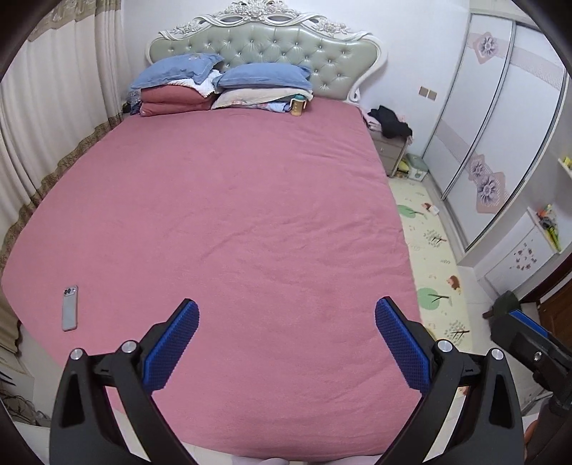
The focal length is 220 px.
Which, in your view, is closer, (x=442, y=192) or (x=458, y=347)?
(x=458, y=347)

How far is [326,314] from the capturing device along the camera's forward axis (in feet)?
1.723

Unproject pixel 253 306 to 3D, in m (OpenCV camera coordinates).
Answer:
(-0.081, 0.163, 0.522)

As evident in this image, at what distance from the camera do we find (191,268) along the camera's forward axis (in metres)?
0.566

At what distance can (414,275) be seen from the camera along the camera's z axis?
123.3 centimetres

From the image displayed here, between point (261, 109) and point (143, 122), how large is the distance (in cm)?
87.6

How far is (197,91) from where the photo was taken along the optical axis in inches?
44.79

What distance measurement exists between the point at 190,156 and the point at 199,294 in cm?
67.9

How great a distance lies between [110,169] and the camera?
82.3 cm

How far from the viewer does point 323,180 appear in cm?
85.5

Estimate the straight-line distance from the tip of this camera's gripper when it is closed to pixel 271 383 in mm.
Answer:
396

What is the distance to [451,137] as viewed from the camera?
1427mm

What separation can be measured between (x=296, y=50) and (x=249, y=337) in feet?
6.263

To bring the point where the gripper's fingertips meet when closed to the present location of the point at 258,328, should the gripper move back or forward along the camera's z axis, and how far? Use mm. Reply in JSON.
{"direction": "forward", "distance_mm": 356}

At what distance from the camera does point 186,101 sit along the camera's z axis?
3.946ft

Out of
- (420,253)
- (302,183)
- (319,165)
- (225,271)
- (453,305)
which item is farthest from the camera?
(420,253)

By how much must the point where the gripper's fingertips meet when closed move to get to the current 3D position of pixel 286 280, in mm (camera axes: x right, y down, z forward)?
(0, 73, 443)

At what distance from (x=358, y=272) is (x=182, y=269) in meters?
0.499

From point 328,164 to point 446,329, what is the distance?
1.200m

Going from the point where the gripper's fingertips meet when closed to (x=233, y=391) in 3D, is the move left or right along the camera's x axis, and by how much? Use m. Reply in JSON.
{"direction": "left", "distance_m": 0.114}

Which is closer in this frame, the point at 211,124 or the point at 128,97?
the point at 211,124

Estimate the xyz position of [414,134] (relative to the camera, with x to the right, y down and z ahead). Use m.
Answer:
(1.310, -1.073, 1.789)

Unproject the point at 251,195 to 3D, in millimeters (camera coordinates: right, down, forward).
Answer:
(-125, -155, 761)

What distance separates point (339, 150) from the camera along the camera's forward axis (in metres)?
1.033

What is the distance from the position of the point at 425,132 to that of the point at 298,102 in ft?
4.748

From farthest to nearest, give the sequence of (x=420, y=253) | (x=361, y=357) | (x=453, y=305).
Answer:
(x=420, y=253) > (x=453, y=305) > (x=361, y=357)

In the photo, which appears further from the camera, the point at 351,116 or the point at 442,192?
the point at 442,192
